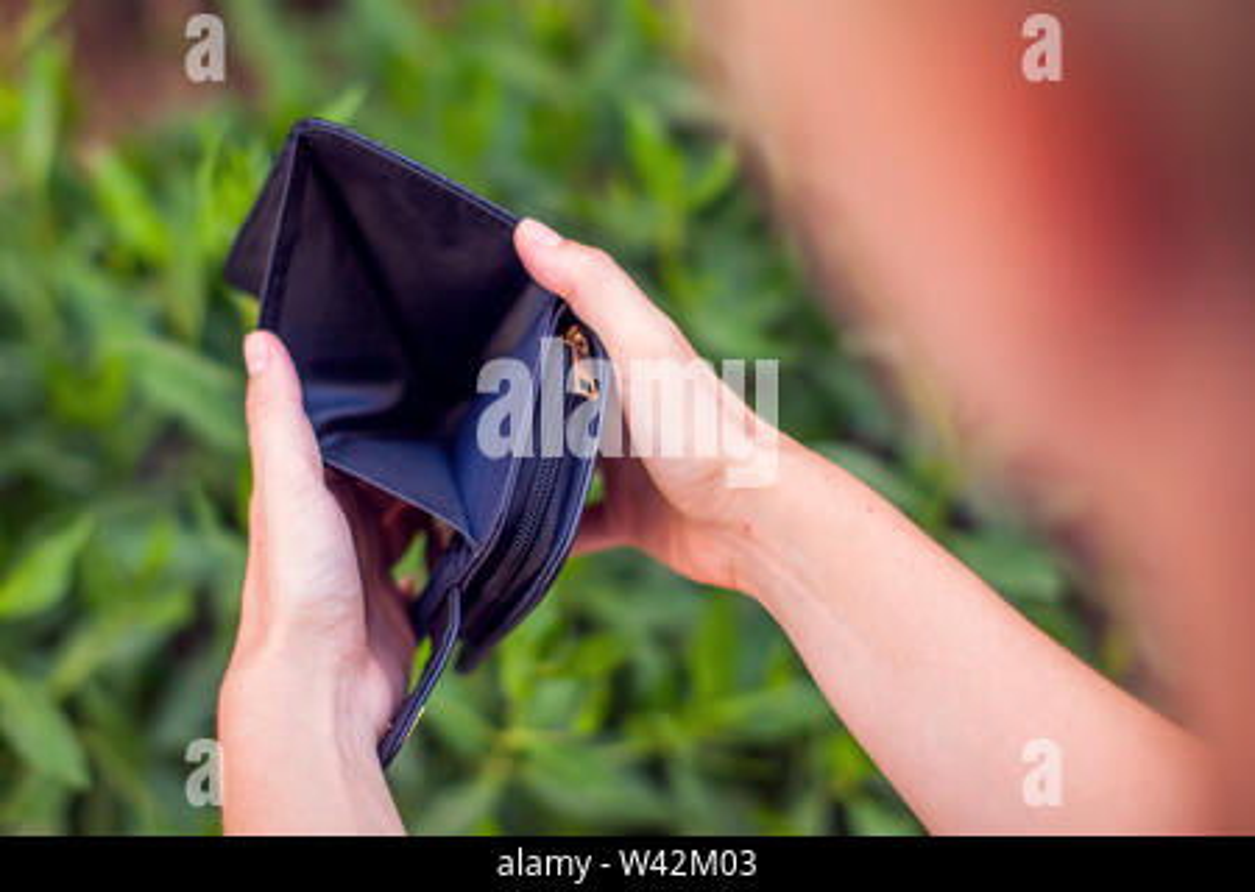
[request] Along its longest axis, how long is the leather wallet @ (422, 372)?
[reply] 13.5 cm
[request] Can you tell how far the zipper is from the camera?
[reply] 36.6 cm
